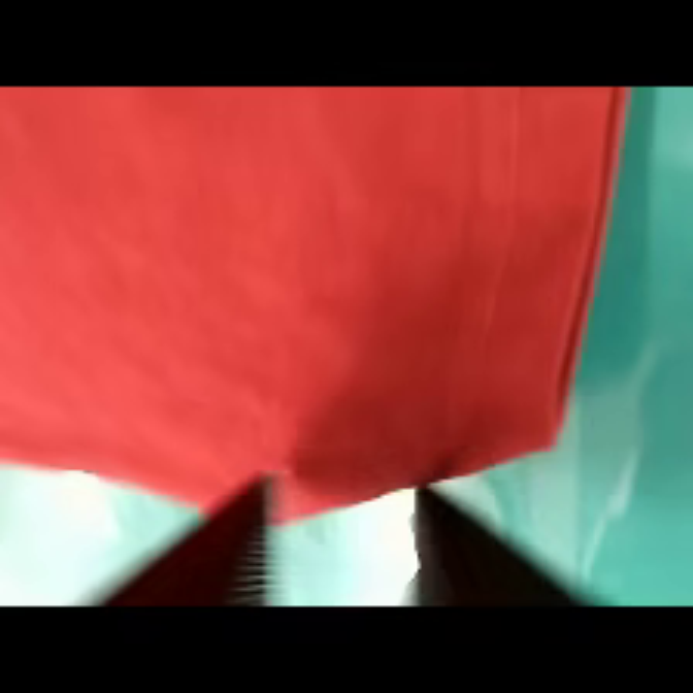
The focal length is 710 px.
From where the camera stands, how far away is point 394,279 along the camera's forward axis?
0.519 ft

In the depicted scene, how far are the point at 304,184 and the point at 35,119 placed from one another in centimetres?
6.5

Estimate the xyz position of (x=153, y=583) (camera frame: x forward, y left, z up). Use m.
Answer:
(0.110, 0.023, -0.031)

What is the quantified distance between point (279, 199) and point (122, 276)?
0.05m

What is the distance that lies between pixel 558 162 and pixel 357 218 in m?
0.04

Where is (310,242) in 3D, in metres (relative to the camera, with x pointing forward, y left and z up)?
(0.159, -0.002, 0.032)

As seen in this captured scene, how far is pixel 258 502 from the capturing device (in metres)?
0.14

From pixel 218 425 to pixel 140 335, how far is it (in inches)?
1.31

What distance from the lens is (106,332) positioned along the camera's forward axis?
196 mm

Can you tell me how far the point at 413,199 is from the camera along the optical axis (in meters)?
0.15

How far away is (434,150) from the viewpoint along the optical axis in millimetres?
140

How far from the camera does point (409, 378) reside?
0.17 m

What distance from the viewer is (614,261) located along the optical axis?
0.14m

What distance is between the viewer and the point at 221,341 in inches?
7.24

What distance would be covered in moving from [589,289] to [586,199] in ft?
0.07

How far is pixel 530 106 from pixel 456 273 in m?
0.04

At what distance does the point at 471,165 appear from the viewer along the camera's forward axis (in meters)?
0.14

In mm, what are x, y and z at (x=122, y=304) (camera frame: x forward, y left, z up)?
(188, 47, 21)
